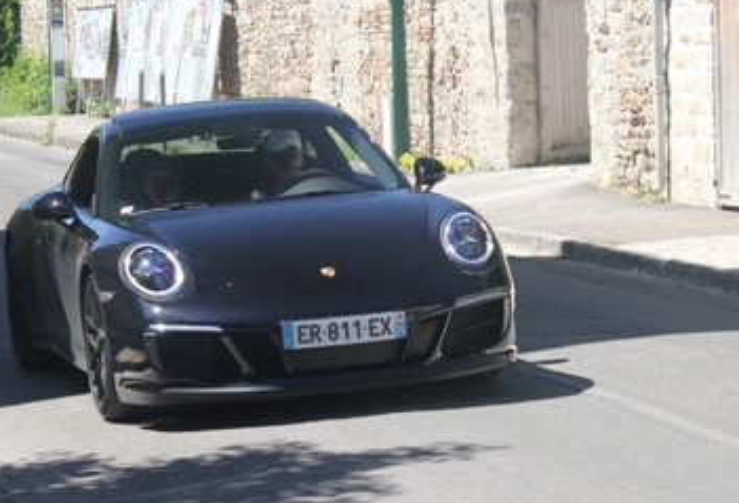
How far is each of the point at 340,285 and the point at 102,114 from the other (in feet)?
110

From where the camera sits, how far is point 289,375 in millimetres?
8299

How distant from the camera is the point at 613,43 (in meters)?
20.0

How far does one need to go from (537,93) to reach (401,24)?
75.1 inches

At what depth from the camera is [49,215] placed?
9.68m

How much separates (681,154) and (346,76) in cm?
912

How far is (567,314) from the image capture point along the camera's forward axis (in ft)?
39.3

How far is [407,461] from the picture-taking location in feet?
25.1

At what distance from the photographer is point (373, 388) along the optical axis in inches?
340

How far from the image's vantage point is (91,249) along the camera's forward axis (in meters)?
8.98

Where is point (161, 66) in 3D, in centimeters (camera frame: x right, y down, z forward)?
(-398, -354, 3588)

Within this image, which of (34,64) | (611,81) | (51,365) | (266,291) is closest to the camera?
(266,291)

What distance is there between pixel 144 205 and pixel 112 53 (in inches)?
1266

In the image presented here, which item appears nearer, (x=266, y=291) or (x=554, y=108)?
(x=266, y=291)

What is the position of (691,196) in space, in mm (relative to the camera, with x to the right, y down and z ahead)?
(3190, -543, 18736)

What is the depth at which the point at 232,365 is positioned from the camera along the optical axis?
827cm

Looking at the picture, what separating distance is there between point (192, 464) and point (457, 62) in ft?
52.4

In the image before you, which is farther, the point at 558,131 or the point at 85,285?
the point at 558,131

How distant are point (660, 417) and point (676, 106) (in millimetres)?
10855

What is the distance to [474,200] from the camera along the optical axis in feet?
64.5

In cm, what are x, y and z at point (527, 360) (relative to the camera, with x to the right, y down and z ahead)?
(84, 58, 1005)

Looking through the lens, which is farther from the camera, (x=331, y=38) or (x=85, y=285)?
(x=331, y=38)

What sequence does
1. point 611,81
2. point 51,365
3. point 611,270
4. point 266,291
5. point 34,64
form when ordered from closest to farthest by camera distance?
1. point 266,291
2. point 51,365
3. point 611,270
4. point 611,81
5. point 34,64
